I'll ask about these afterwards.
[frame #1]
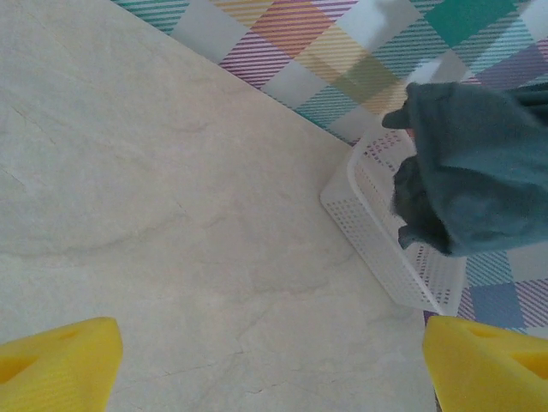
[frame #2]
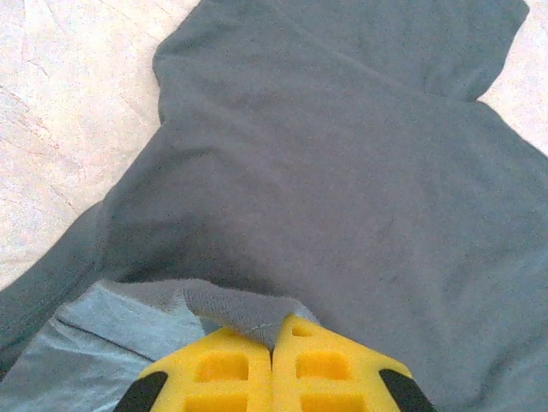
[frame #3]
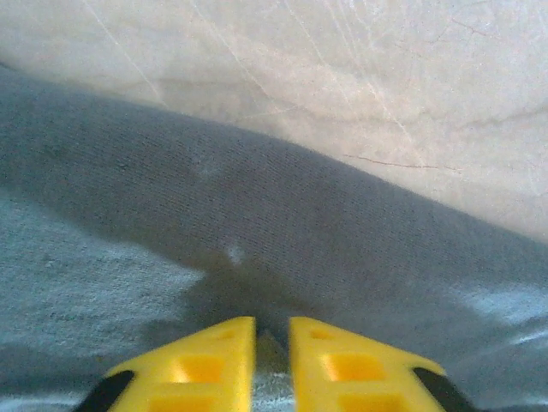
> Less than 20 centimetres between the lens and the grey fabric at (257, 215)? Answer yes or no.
Yes
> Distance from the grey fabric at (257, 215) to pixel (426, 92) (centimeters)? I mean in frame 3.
~7.1 centimetres
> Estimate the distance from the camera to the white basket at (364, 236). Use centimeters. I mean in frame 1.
~57.6 centimetres
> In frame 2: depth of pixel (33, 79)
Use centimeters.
~22.5 centimetres
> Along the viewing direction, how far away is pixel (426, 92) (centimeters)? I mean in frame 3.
~11.0 centimetres
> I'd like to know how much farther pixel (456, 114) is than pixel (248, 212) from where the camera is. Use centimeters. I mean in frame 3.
~2.7 centimetres
